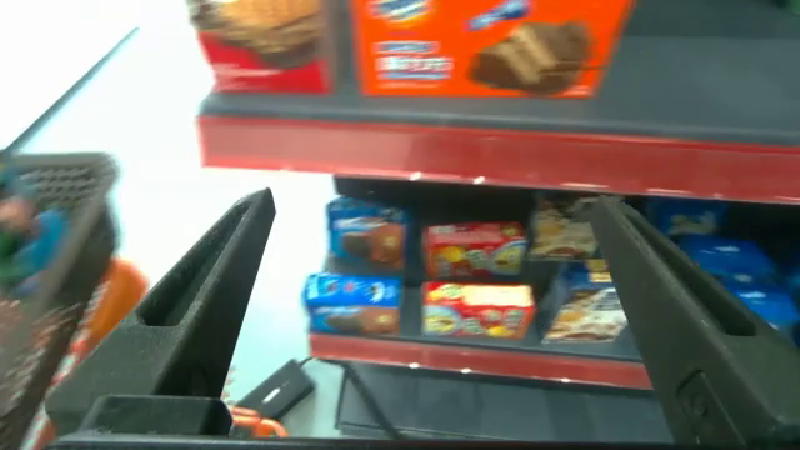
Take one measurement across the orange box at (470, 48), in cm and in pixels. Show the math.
Real size ≈ 15.2 cm
Endpoints: (358, 48), (614, 48)
Apparent size = 614 - 358 = 256 px
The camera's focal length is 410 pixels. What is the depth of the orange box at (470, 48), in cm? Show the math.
Depth = focal length · real size / apparent size = 410 · 15.2 / 256 = 24.3 cm
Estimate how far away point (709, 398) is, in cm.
7.6
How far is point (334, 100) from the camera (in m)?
0.259
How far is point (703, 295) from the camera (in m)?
0.088
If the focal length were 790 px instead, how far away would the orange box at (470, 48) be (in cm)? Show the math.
Depth = focal length · real size / apparent size = 790 · 15.2 / 256 = 46.9 cm
